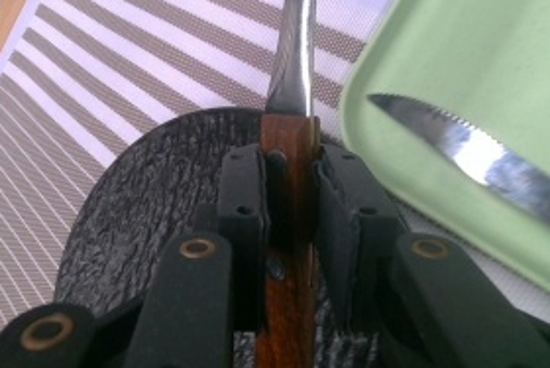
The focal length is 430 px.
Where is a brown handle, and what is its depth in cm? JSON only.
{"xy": [289, 132], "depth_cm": 9.2}
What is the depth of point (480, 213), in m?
0.159
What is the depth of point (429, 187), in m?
0.169
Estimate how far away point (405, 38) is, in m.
0.185
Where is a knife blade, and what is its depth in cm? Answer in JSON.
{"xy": [490, 162], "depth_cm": 16.0}
